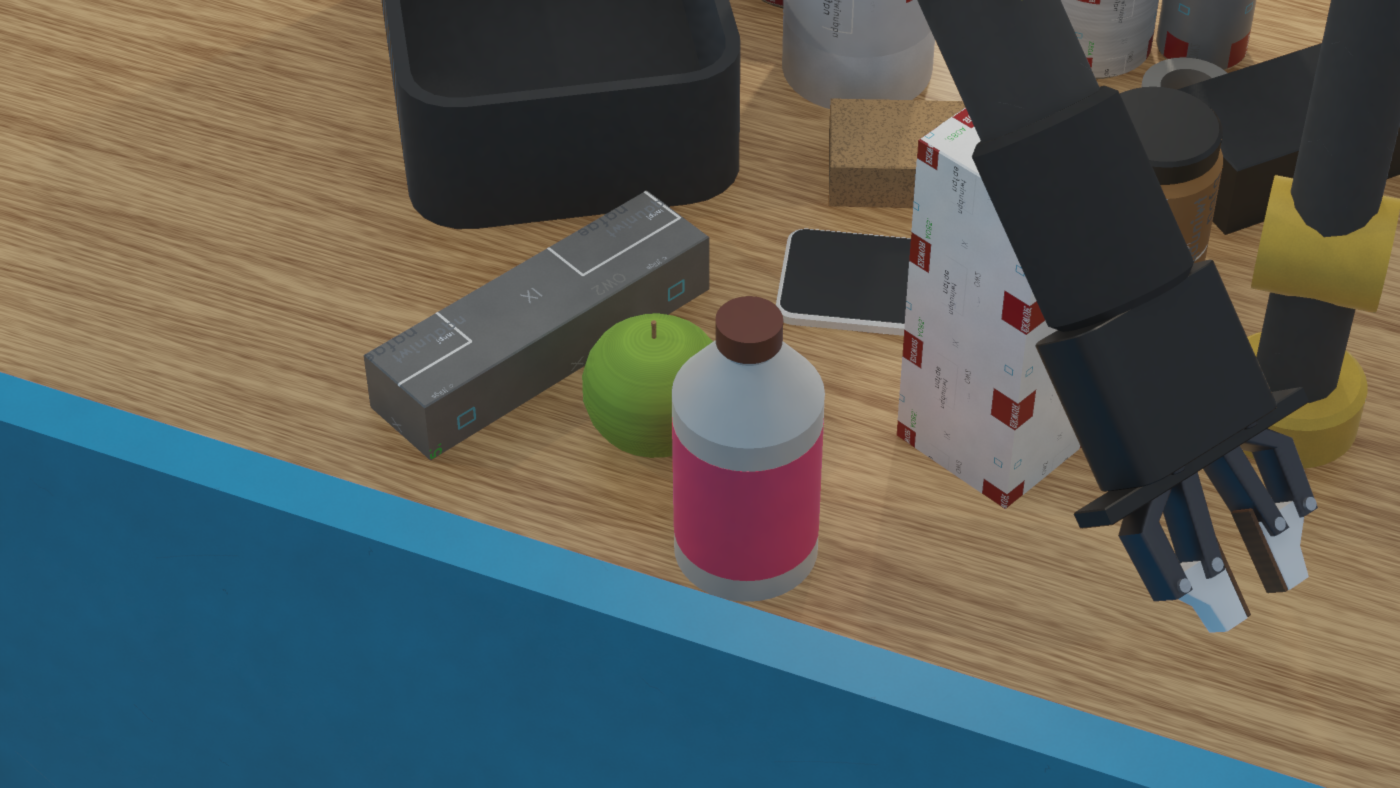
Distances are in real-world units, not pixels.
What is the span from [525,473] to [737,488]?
6.07 inches

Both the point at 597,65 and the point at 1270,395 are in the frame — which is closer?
the point at 1270,395

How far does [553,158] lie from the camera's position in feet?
4.55

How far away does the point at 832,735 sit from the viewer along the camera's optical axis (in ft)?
2.70

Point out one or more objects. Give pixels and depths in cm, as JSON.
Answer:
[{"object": "box", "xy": [534, 323], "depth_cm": 130.5}]

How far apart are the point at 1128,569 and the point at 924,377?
13.4cm

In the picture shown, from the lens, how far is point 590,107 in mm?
1367

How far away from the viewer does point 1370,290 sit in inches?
47.20

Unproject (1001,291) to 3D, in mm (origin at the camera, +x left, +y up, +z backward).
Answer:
(-137, 47, -1179)

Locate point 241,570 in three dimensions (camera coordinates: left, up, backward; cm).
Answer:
(15.8, -6.1, -89.3)

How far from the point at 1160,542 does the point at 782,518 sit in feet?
1.25

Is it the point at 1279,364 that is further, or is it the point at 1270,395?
the point at 1279,364

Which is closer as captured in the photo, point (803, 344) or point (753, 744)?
point (753, 744)

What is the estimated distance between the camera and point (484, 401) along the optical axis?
4.248 feet

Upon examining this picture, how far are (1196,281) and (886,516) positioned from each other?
1.468 feet

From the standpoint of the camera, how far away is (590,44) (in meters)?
1.52

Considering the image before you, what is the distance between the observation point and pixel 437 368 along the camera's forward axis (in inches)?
50.50

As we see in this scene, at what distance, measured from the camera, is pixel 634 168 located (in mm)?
1402
